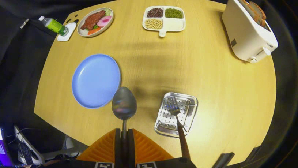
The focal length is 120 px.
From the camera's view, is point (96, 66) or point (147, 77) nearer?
point (147, 77)

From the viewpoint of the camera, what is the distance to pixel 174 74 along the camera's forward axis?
0.349 m

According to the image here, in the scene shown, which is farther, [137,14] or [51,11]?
[51,11]

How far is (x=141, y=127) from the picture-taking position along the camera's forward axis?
1.081 ft

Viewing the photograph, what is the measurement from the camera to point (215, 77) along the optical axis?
31.7 centimetres

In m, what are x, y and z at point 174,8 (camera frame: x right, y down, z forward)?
(0.123, -0.350, 0.394)

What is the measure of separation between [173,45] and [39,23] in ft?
3.671

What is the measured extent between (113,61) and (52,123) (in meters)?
0.465

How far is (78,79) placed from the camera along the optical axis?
1.326 feet

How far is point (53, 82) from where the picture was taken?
0.455 m

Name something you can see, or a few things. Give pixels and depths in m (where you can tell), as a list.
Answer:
- green bottle [54, 25]: 0.417 m
- white divided tray [163, 19]: 0.387 m
- blue plate [96, 80]: 0.396 m
- spoon [124, 104]: 0.150 m
- wooden table [218, 87]: 0.308 m
- white toaster [249, 33]

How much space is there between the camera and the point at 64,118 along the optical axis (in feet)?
1.298

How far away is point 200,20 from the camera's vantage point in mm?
374

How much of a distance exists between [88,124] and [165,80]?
317 mm

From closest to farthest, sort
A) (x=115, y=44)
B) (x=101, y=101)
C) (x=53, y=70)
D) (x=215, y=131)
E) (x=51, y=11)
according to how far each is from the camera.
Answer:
(x=215, y=131), (x=101, y=101), (x=115, y=44), (x=53, y=70), (x=51, y=11)

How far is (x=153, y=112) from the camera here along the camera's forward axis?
0.334m

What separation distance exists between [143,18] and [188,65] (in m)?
0.270

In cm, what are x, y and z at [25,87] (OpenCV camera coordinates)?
(-103.2, 2.9, 60.3)
